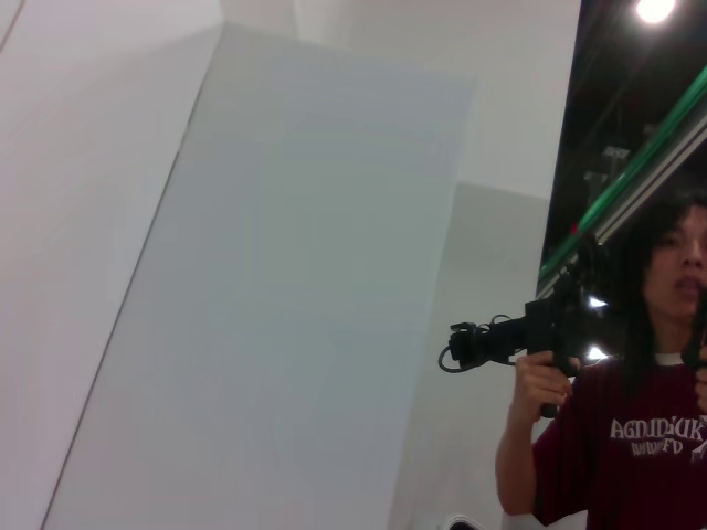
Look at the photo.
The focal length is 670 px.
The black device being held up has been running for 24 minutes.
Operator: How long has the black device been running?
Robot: The black device has been running for 24 minutes.
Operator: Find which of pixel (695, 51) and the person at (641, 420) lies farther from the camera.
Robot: pixel (695, 51)
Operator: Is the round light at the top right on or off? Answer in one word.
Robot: On
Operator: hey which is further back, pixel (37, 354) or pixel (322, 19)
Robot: pixel (322, 19)
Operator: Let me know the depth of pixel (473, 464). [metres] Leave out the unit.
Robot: 1.89
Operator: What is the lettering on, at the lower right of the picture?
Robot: The lettering is on the front of the person's shirt.
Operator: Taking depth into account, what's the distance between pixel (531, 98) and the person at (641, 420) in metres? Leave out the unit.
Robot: 1.47
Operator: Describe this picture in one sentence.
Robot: A long-haired person in a dark red shirt holds up a black handheld device beside large, plain pale panels, with a dark ceiling and a bright light above.
